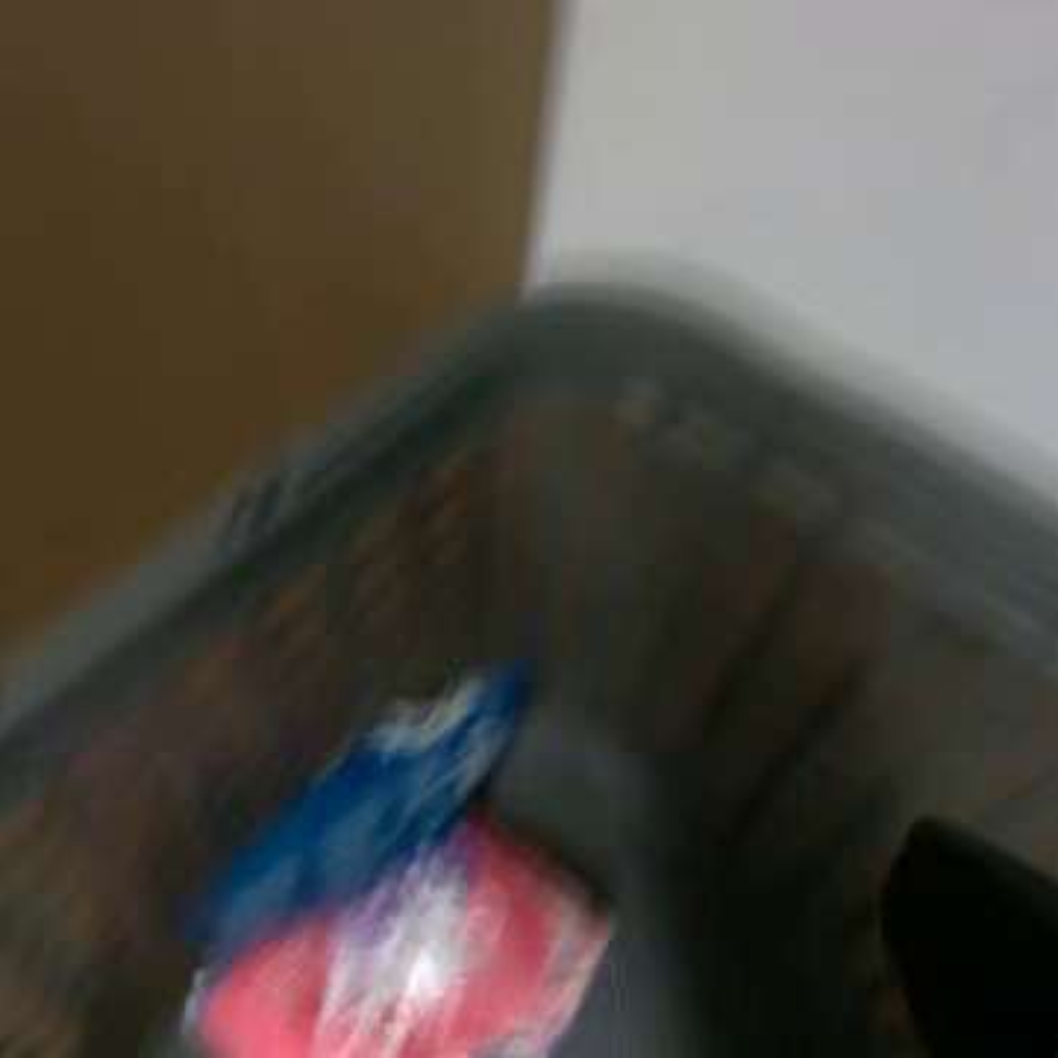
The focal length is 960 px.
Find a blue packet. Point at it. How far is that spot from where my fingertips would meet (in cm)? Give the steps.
Where the fingertips would meet: at (418, 870), depth ≈ 9.5 cm
Blue packet: at (383, 803), depth ≈ 39.8 cm
Forward = object depth - fingertip depth = 39.8 - 9.5 = 30.3 cm
Right of the fingertips ≈ -1.8 cm
Down from the fingertips ≈ 7.9 cm
Straight-line distance = sqrt(forward^2 + right^2 + down^2) = sqrt(30.3^2 + (-1.8)^2 + 7.9^2) = 31.4 cm
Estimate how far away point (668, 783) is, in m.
0.471
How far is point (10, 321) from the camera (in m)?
0.256
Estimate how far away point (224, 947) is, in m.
0.384
